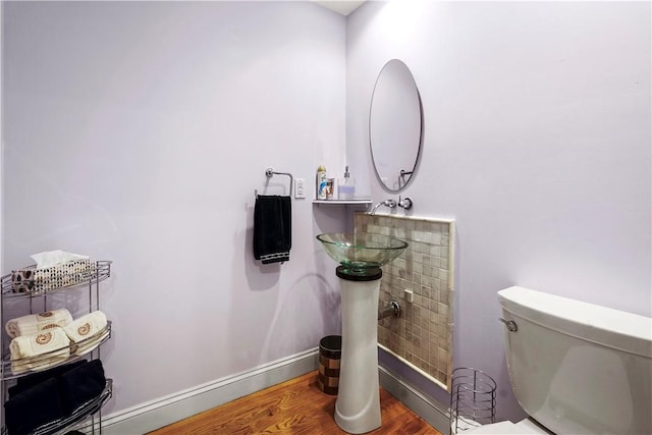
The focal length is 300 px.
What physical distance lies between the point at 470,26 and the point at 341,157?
1019 mm

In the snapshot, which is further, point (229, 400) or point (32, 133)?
point (229, 400)

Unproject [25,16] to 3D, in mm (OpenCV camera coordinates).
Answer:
(-1190, -796, 1196)

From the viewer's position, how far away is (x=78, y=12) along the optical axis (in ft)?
4.20

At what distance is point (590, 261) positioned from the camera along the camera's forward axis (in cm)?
102

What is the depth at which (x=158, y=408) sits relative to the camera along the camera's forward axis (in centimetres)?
151

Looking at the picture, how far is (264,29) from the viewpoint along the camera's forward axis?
1.75 m

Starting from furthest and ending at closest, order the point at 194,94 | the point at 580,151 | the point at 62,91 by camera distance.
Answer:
1. the point at 194,94
2. the point at 62,91
3. the point at 580,151

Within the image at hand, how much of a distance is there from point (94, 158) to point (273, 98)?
0.96 m

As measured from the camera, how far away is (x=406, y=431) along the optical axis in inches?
59.6

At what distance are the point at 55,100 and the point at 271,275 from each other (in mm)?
1298

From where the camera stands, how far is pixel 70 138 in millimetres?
1282

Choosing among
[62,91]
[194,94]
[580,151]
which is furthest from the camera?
[194,94]

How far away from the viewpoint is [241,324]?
1.76 m

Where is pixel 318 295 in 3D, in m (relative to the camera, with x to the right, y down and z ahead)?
(-0.05, 0.53, 2.05)

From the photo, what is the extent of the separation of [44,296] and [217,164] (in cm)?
93

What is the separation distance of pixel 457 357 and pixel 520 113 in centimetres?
112

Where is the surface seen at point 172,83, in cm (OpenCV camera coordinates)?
(-76, -67, 149)

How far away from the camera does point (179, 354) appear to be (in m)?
1.57

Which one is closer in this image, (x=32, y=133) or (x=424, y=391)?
(x=32, y=133)

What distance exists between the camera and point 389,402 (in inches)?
67.9

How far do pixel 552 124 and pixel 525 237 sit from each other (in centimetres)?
43

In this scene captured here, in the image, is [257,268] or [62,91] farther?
[257,268]
